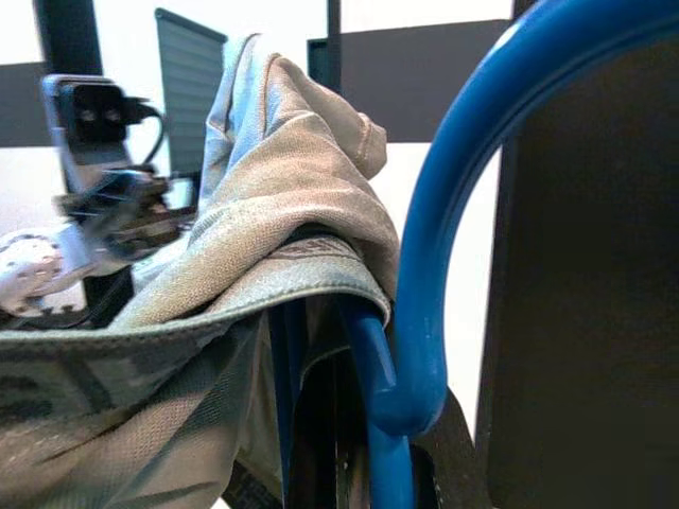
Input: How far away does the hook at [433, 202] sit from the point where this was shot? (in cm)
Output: 6.3 centimeters.
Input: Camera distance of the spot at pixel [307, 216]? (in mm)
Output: 87 millimeters.
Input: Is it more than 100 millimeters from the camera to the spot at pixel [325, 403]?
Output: No.
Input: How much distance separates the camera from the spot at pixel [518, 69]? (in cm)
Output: 6.4 centimeters.
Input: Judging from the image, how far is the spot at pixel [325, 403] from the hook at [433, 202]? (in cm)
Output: 3.9 centimeters.
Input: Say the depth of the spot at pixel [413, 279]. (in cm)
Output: 6.1 centimeters.
